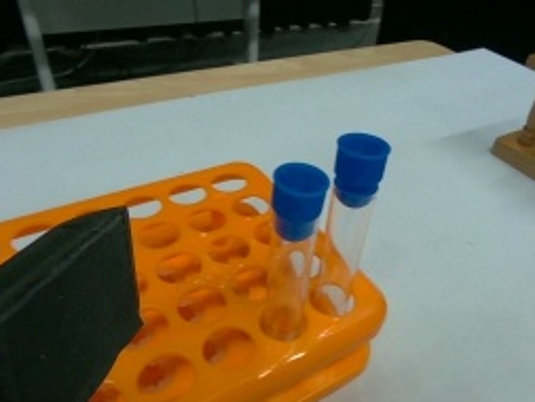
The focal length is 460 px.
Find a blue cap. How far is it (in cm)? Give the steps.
Location: (299, 180)
Endpoints: (296, 240), (302, 164)
Span in the image = sqrt((302 - 296)^2 + (240 - 164)^2) = 76 px
True span ≈ 2.3 cm
Depth = focal length * true span / span in the image = 460 * 2.3 / 76 = 13.9 cm
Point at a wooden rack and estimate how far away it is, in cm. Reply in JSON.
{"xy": [521, 147], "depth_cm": 37.2}
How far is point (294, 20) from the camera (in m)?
2.362
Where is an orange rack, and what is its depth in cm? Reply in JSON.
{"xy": [206, 388], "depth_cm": 14.8}
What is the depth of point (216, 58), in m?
2.045
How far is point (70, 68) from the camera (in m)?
1.789
